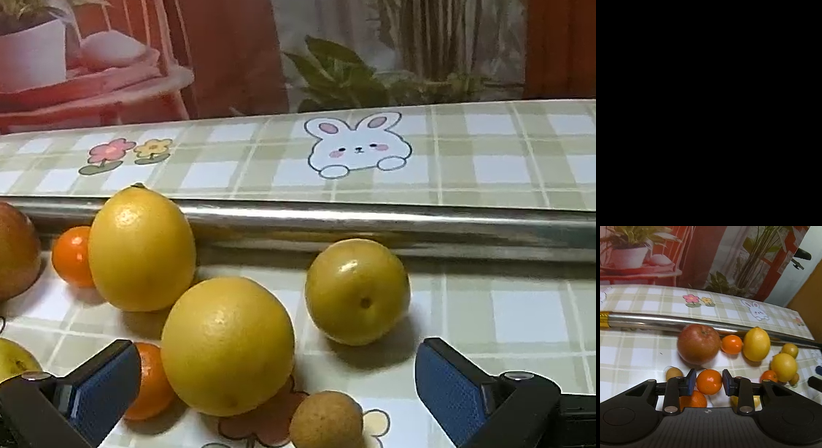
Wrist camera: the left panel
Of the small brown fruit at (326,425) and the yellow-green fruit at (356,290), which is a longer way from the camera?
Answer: the yellow-green fruit
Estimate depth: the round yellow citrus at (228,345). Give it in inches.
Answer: 8.2 inches
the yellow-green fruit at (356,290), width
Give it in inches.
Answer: 1.9 inches
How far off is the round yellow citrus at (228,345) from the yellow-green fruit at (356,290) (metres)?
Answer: 0.060 metres
